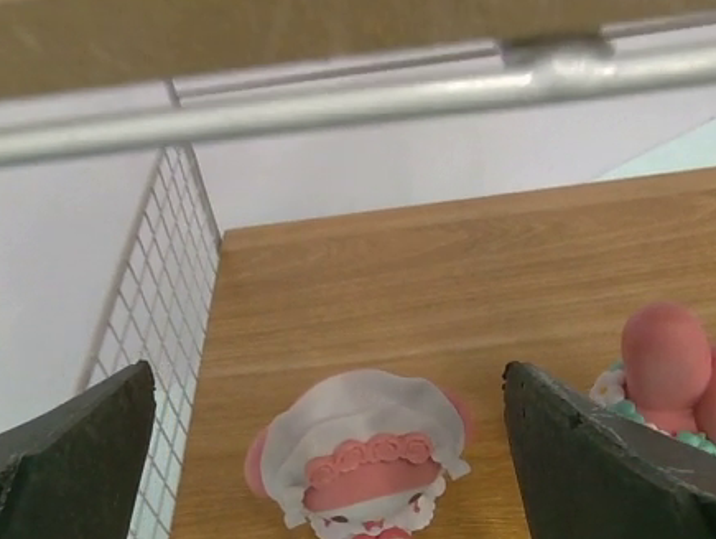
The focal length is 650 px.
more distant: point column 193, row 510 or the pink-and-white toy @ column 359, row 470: Point column 193, row 510
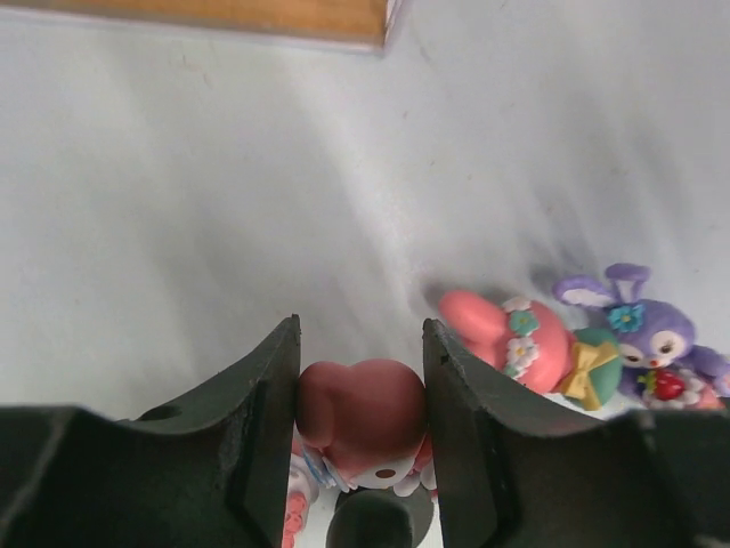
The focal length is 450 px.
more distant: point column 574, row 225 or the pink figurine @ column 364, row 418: Point column 574, row 225
